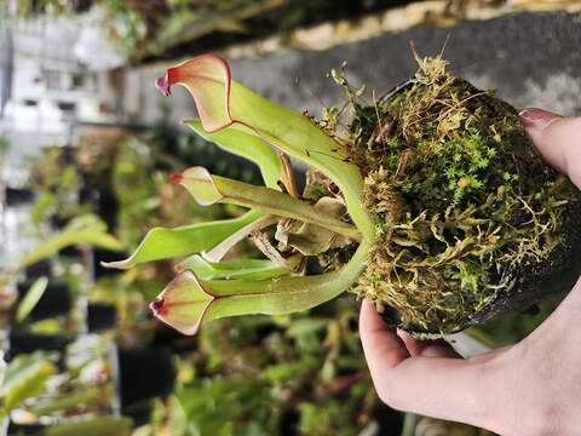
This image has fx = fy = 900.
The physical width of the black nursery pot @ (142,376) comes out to 3.1 inches.
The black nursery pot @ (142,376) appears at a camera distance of 41.8 inches.
